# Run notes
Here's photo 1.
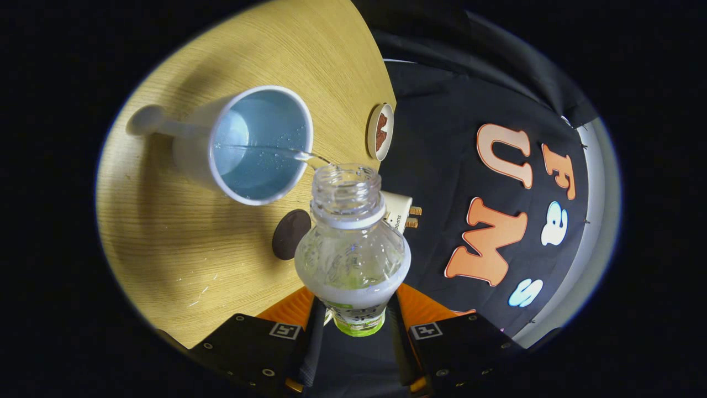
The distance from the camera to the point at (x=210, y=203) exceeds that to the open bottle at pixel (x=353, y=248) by 3.9 centimetres.
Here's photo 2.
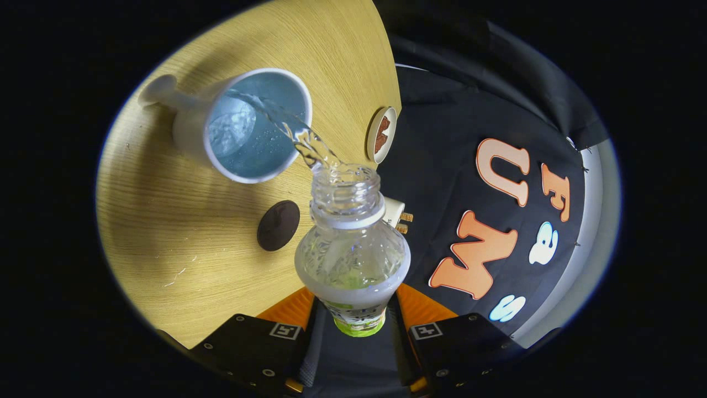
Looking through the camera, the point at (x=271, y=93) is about 8.9 centimetres away.
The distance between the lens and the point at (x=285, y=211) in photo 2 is 25.6 centimetres.
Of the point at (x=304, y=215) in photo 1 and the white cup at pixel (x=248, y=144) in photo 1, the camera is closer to the white cup at pixel (x=248, y=144) in photo 1.
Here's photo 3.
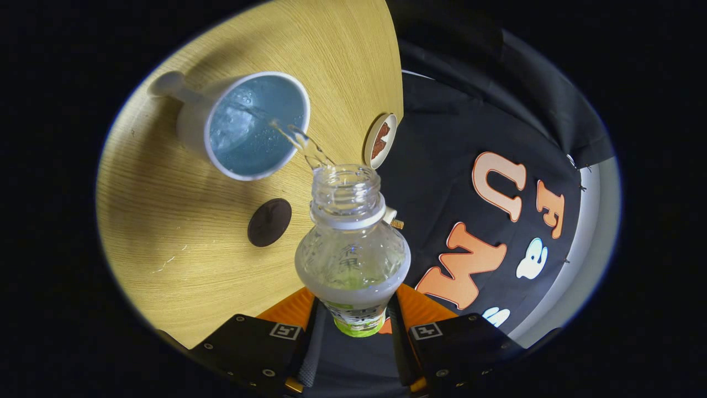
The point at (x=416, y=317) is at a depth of 8.0 centimetres.
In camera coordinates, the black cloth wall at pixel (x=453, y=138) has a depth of 67.4 centimetres.
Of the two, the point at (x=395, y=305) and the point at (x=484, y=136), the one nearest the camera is the point at (x=395, y=305).
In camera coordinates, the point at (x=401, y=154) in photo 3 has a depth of 70.6 centimetres.
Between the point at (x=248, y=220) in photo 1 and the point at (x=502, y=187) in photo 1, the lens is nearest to the point at (x=248, y=220) in photo 1.
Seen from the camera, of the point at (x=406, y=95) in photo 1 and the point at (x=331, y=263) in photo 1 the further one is the point at (x=406, y=95) in photo 1.
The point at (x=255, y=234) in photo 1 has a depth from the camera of 18.7 centimetres.
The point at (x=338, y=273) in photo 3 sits 7.9 centimetres from the camera.
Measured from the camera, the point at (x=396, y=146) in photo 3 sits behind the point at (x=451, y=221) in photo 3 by 10.5 centimetres.
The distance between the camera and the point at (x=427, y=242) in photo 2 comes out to 61.0 centimetres.
